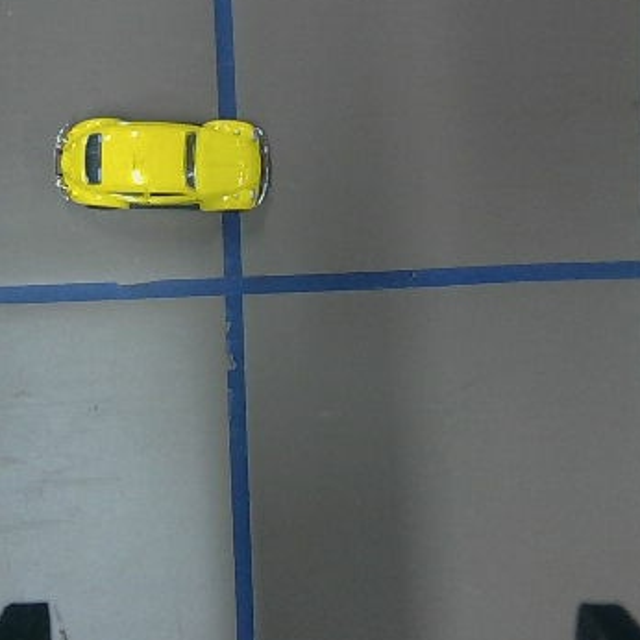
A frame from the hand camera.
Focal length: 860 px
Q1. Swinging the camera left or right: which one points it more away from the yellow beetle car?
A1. Right

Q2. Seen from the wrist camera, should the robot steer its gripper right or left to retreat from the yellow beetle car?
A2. Right

